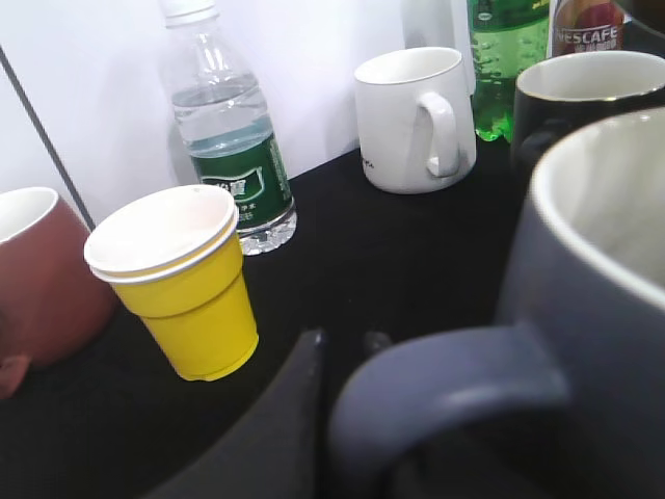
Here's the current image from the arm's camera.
**How far is the white mug seen at 413,121 from me, looking through this camera (centimetres)? Return JSON.**
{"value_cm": 36.0}

**From the green soda bottle seen at 506,53, how far is the surface at 346,182 (centimetres)? Return JSON.**
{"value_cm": 16.0}

**How long would a straight line from the white mug seen at 413,121 to the surface at 343,178 be (centimetres)? Return JSON.**
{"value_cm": 9.4}

**What is the Euclidean distance between the surface at 104,159 and the surface at 262,220 (centimetres)? Return JSON.**
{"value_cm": 12.2}

**Estimate how far from the lens the green soda bottle seen at 506,53 is. [centimetres] Return JSON.**
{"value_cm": 40.2}

**How far back from the surface at 104,159 is the surface at 346,182 along the optical axis (centimetres)? Return JSON.**
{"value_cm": 6.3}

